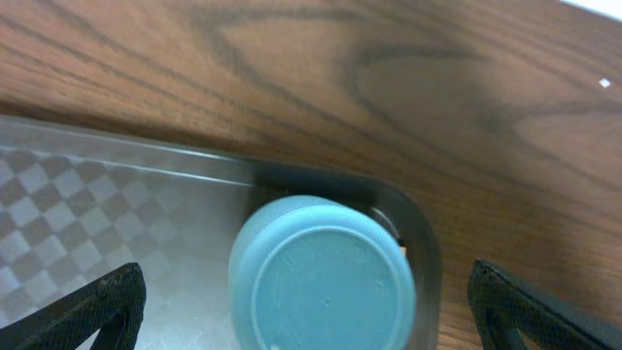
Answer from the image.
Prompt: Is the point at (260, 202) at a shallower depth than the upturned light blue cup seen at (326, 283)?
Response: No

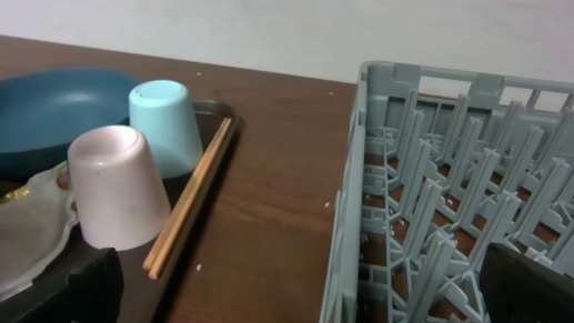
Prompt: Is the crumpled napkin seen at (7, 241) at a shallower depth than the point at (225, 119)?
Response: Yes

